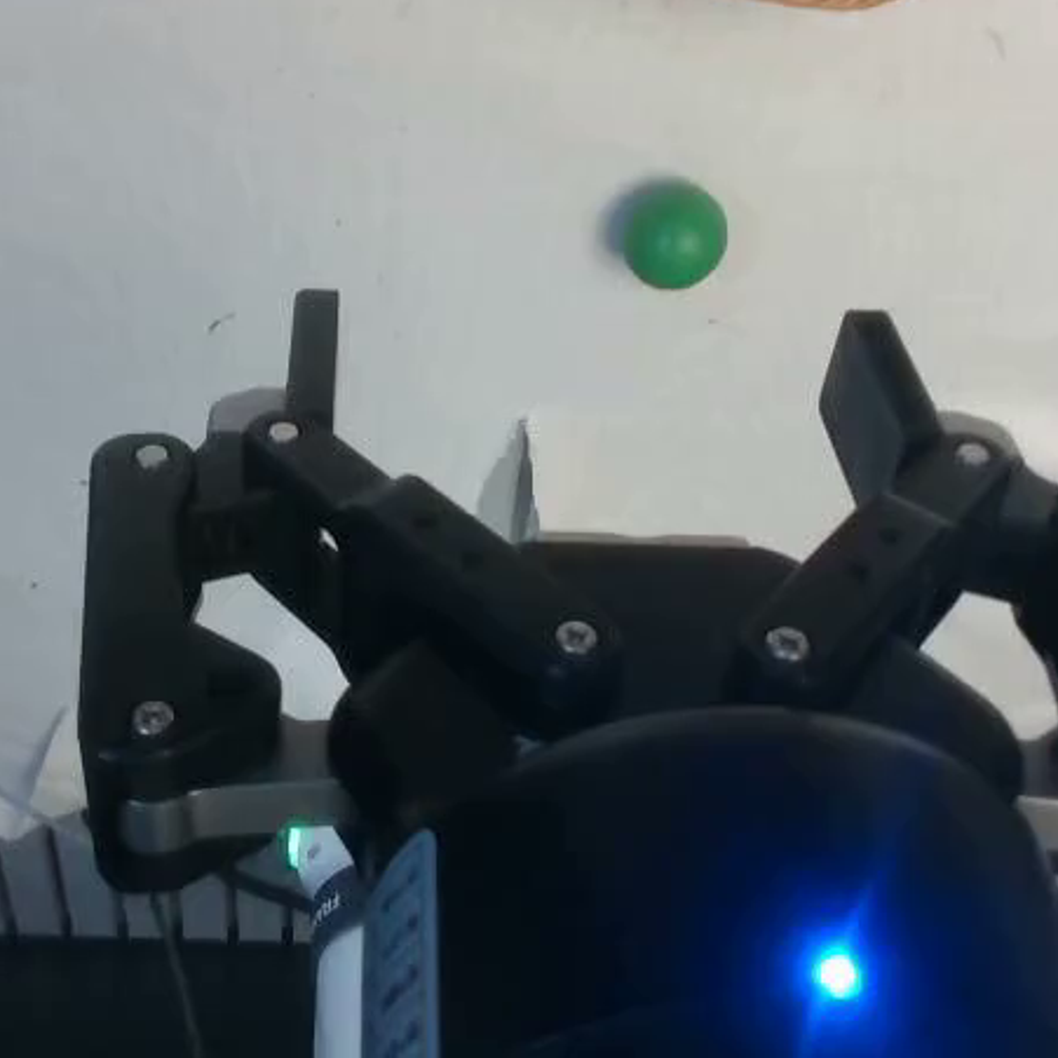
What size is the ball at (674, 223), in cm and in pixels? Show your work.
Actual span ≈ 4.2 cm
Opposite edges: (674, 181), (674, 287)
Span in pixels = 287 - 181 = 106 px
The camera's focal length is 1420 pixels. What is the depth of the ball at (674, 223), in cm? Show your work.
Depth = focal length * actual span / span in pixels = 1420 * 4.2 / 106 = 56.3 cm
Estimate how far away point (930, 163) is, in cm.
59.0
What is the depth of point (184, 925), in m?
1.047
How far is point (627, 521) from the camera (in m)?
0.739
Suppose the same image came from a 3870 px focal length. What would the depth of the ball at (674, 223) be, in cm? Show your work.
Depth = focal length * actual span / span in pixels = 3870 * 4.2 / 106 = 153.3 cm
